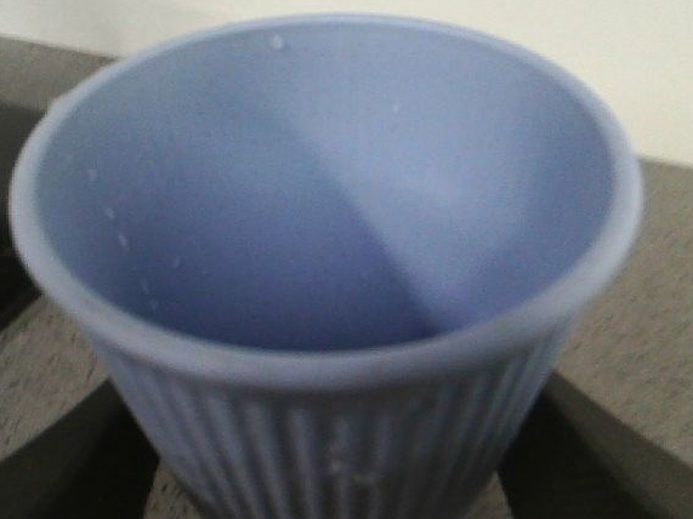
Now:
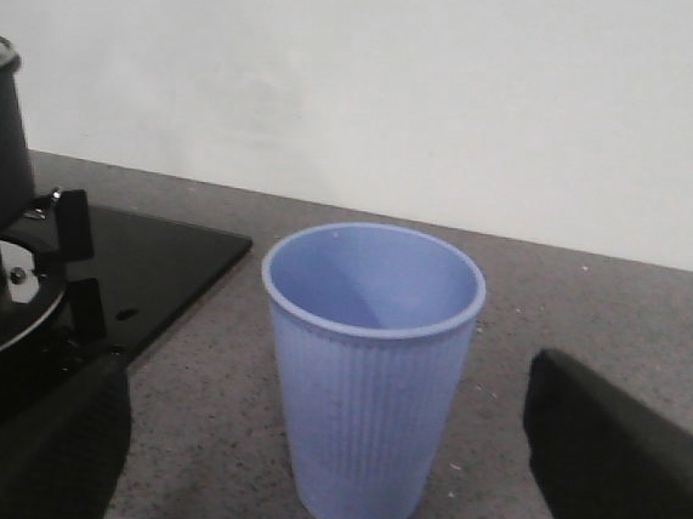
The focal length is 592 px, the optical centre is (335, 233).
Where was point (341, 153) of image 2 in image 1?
hidden
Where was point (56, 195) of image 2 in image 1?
out of view
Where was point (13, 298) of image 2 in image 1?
out of view
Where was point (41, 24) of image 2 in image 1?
out of view
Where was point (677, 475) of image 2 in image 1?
on the gripper
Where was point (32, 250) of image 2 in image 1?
out of view
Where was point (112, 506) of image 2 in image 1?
on the gripper
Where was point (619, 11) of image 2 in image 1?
out of view
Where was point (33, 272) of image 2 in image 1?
out of view
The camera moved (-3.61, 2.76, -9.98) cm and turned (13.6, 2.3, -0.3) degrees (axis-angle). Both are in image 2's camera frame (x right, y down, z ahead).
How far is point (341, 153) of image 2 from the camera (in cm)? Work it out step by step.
In image 1: hidden, so can't triangulate
Depth by eye ~ 52.1 cm
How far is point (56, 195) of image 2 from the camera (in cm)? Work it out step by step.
In image 1: out of view, so can't triangulate
Depth by eye ~ 36.7 cm
